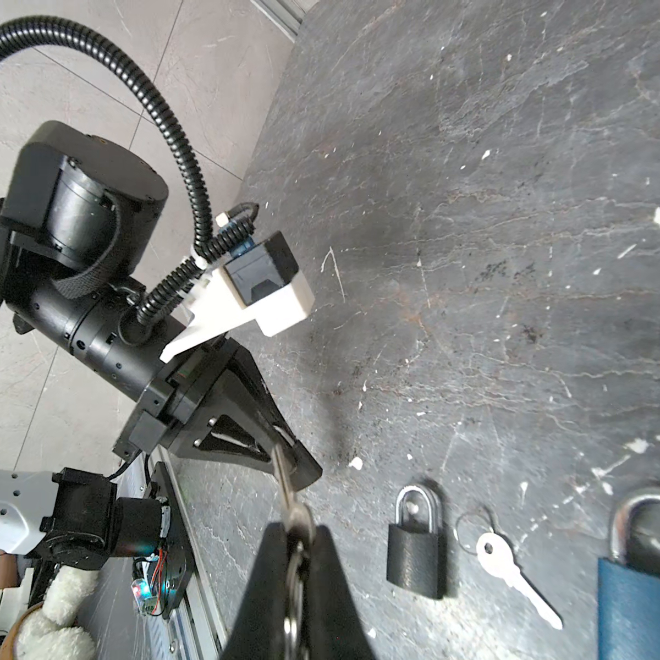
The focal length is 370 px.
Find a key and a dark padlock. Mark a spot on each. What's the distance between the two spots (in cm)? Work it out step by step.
Key: pixel (494, 548), depth ≈ 17.9 cm
Dark padlock: pixel (413, 548), depth ≈ 19.8 cm
Difference in the image plane ≈ 3.5 cm
Depth difference = 19.8 - 17.9 = 1.9 cm
Straight-line distance = √(difference in the image plane² + depth difference²) = √(3.5² + 1.9²) = 4.0 cm
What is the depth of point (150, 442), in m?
0.21
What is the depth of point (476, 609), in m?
0.18
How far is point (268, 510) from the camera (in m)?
0.33
